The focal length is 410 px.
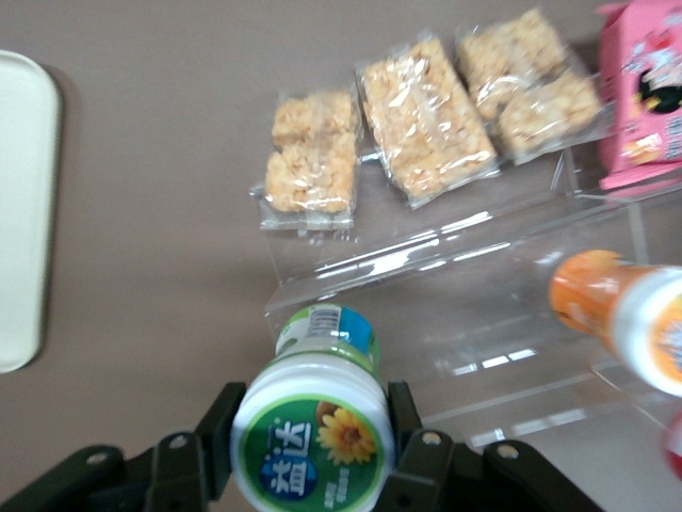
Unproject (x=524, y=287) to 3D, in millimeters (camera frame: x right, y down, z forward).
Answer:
(149, 26, 340)

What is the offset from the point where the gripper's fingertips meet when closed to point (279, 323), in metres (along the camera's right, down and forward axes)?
(-0.046, 0.003, 0.192)

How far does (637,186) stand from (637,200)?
0.209ft

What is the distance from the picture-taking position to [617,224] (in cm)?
33.1

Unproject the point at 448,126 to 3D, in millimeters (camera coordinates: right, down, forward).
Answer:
(71, -90, 283)

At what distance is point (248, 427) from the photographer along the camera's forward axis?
0.127 m

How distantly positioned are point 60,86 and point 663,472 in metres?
0.611

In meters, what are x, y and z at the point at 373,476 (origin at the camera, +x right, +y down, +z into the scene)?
(0.009, 0.069, 0.128)

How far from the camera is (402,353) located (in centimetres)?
35.1

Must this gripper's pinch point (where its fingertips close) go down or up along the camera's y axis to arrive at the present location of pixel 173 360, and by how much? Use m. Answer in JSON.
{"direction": "down", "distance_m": 0.038}

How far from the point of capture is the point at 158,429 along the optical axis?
0.369 metres

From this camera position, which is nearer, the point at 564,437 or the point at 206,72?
the point at 206,72

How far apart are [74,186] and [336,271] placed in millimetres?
233

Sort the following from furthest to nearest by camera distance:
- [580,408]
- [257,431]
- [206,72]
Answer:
[580,408]
[206,72]
[257,431]

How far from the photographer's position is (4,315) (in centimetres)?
35.6

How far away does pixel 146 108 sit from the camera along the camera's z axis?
333 millimetres

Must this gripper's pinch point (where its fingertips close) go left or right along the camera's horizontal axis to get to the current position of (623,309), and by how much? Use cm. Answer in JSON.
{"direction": "right", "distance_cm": 13.3}

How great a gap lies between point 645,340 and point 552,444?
0.234 meters

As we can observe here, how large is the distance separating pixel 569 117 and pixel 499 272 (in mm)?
128

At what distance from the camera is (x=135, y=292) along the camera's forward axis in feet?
1.160

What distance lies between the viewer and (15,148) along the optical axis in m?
0.338

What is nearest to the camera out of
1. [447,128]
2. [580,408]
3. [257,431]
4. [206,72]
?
[257,431]

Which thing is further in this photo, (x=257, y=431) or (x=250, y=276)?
(x=250, y=276)

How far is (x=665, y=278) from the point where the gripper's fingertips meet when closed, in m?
0.154

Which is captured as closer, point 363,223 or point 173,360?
point 363,223

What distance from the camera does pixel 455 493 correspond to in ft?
0.303

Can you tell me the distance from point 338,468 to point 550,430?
0.307m
